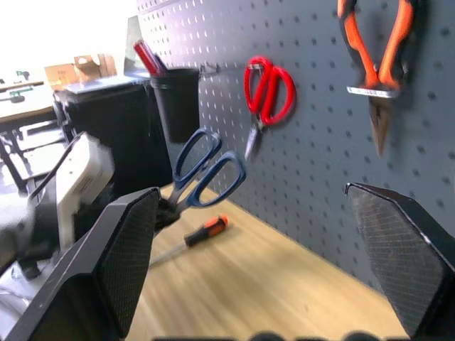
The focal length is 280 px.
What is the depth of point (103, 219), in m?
0.08
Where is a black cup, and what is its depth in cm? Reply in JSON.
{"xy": [168, 88], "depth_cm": 44.5}
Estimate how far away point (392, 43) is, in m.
0.23
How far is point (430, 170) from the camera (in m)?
0.25
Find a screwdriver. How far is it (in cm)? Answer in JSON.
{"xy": [215, 225], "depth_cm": 49.2}
